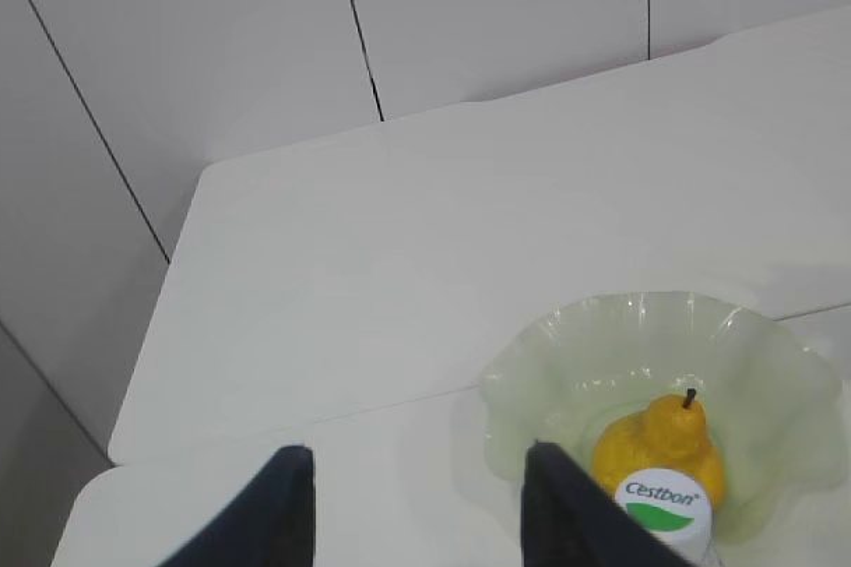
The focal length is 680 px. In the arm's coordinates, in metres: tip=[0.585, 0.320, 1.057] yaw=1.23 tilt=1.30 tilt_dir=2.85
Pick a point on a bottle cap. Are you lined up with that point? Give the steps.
Bottle cap: pixel (663, 504)
Where the gripper would land if lowered straight down: below the picture
Error right in the picture ≈ 0.069 m
Error up in the picture ≈ 0.075 m
Picture right, in the arm's axes = (cos(yaw), sin(yaw)) = (cos(1.23), sin(1.23)) = (0.334, 0.942)
Picture up, in the arm's axes = (-sin(yaw), cos(yaw)) = (-0.942, 0.334)
Move = error right × picture right + error up × picture up = 0.069 × (0.334, 0.942) + 0.075 × (-0.942, 0.334) = (-0.048, 0.090) m
Target = tip + move = (0.585, 0.320) + (-0.048, 0.090) = (0.537, 0.410) m
Distance to move = √((-0.048)² + 0.090²) = 0.102 m
Lined up (within 0.02 m)? 0.102 ≥ 0.02, so no
